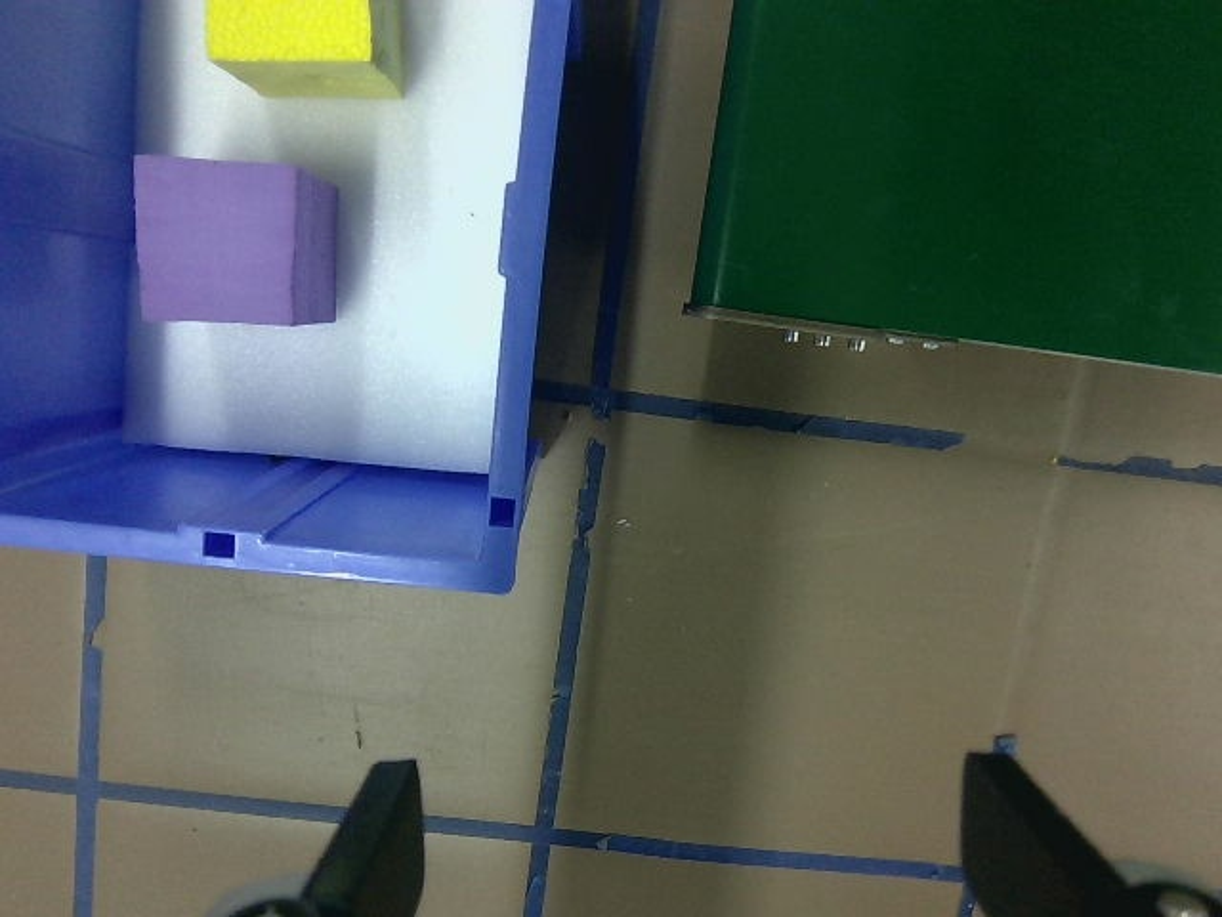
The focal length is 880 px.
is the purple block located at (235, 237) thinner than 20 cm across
yes
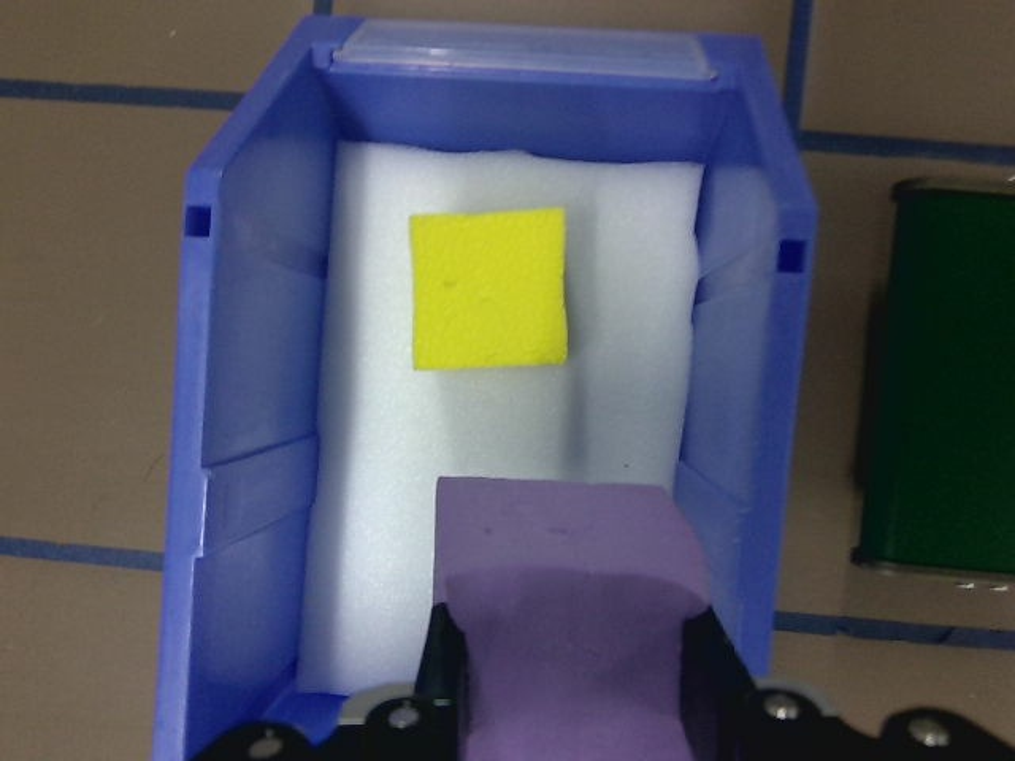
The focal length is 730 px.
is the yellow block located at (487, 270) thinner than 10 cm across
yes
